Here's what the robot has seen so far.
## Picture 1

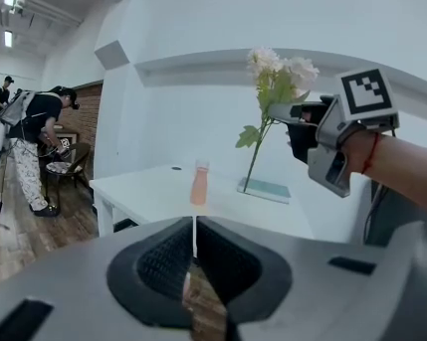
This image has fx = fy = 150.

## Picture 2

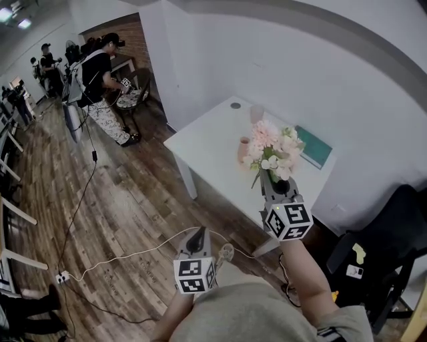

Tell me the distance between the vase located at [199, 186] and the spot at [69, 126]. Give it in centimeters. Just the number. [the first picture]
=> 273.7
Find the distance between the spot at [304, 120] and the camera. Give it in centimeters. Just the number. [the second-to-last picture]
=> 19.5
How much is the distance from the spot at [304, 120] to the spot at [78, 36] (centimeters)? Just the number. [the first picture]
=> 342.1
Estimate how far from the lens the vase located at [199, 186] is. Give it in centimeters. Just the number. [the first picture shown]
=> 53.9
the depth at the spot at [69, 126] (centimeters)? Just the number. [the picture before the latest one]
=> 175.5
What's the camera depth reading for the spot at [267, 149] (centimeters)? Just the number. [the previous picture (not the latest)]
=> 84.3
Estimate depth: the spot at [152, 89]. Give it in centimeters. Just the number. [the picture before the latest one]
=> 103.8
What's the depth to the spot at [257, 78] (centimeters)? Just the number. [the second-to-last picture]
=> 22.5
